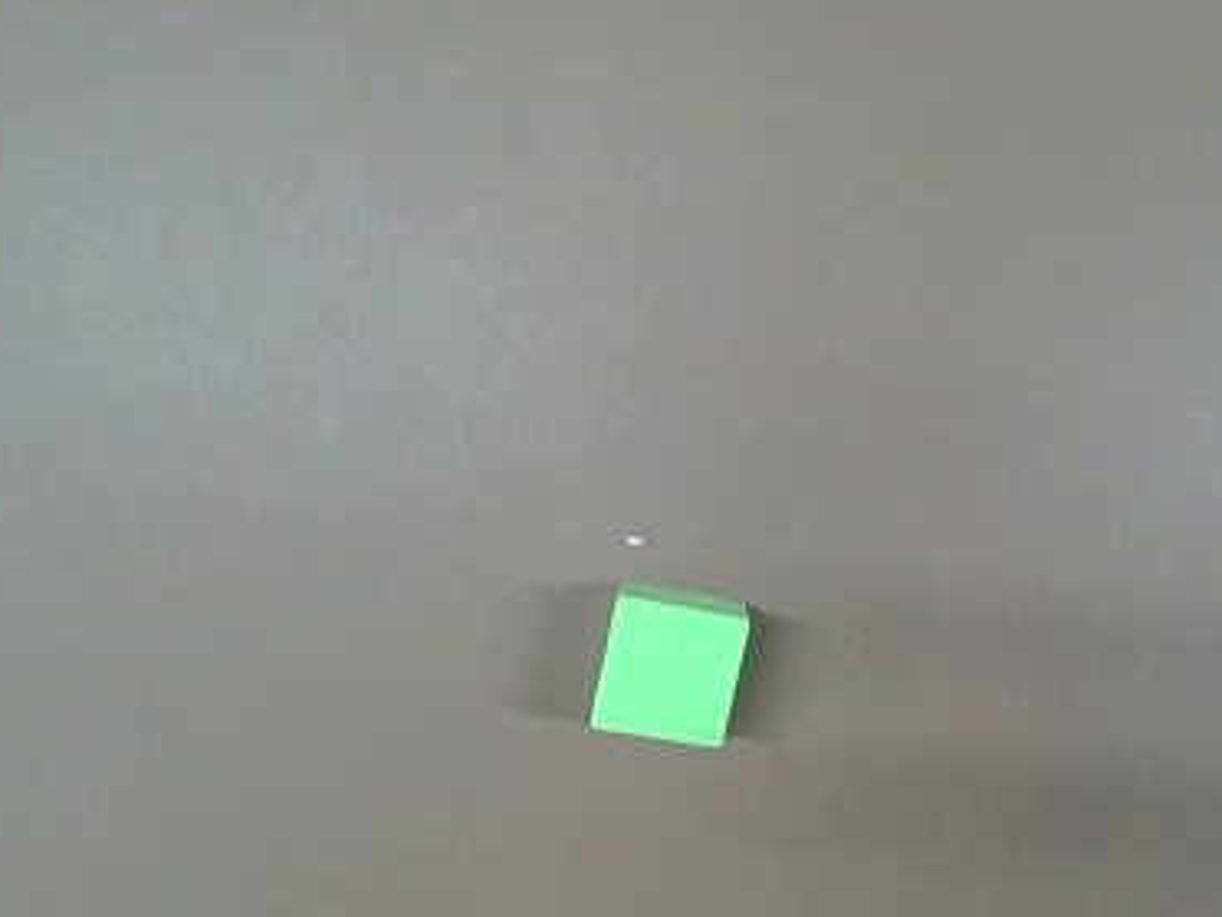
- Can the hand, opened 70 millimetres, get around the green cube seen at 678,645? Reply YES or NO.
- YES
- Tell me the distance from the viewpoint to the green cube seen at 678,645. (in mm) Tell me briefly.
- From the viewpoint of this photo, the green cube seen at 678,645 is 562 millimetres away.
